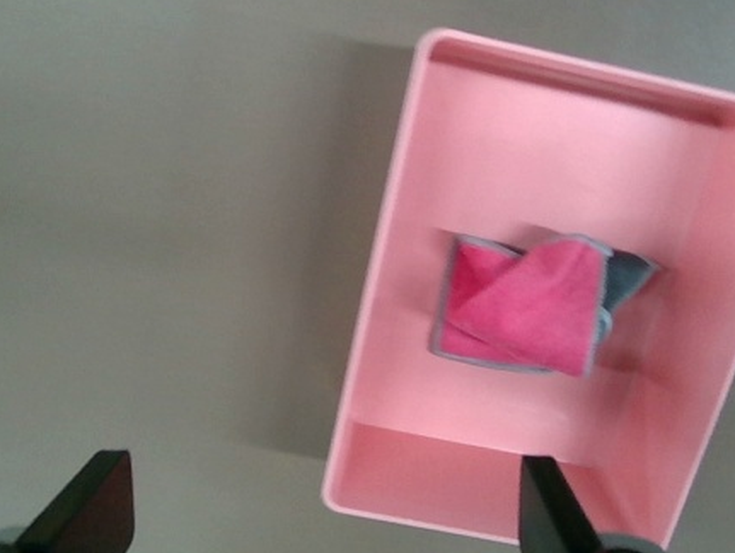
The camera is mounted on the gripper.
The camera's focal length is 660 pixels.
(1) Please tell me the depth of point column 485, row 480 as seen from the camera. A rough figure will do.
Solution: 20 inches
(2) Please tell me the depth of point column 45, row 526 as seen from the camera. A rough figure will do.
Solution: 5 inches
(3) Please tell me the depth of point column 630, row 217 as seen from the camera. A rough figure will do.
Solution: 19 inches
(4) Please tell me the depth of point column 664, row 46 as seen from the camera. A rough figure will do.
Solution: 18 inches
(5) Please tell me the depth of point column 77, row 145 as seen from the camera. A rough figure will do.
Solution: 19 inches
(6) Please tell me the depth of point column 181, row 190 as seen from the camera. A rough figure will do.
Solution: 19 inches
